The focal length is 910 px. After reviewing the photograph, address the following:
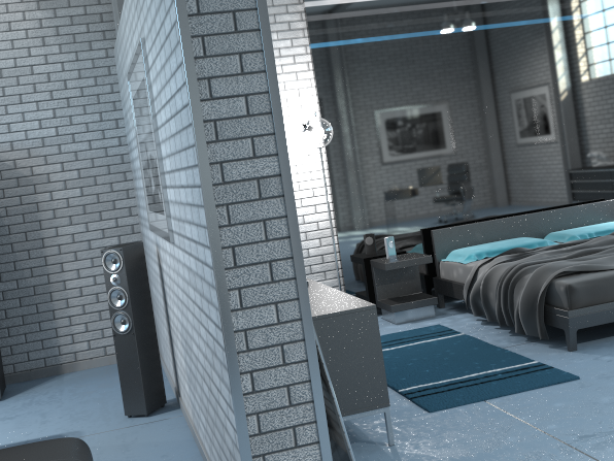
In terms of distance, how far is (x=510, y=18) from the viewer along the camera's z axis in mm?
8004

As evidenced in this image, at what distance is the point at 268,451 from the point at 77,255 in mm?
4563

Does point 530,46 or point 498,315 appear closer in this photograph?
point 498,315

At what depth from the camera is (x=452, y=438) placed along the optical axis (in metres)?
4.40

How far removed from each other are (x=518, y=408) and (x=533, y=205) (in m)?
3.73

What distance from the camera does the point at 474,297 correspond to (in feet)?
22.3

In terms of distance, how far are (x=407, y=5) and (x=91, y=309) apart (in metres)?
3.67

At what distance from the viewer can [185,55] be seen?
304 centimetres

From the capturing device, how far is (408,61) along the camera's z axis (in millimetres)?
7800

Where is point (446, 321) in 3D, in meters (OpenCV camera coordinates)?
(1.10, 0.71, 7.20)

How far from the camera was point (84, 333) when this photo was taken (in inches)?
292

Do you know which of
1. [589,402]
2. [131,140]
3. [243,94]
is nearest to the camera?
[243,94]

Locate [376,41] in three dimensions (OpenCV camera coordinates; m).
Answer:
(0.60, -1.61, 7.73)

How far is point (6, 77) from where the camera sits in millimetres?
7184

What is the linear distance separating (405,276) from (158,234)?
118 inches

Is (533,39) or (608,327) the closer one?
(608,327)

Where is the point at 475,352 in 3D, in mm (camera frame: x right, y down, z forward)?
(1100, 791, 5994)

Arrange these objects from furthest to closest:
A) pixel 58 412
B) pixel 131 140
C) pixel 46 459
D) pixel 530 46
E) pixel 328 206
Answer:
pixel 530 46 > pixel 328 206 > pixel 131 140 > pixel 58 412 > pixel 46 459

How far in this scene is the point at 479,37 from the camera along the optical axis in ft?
26.1

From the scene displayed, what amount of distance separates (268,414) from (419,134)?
5.02 metres

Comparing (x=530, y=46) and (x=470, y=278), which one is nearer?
(x=470, y=278)

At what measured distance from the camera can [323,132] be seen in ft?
23.5

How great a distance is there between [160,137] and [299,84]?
11.4ft
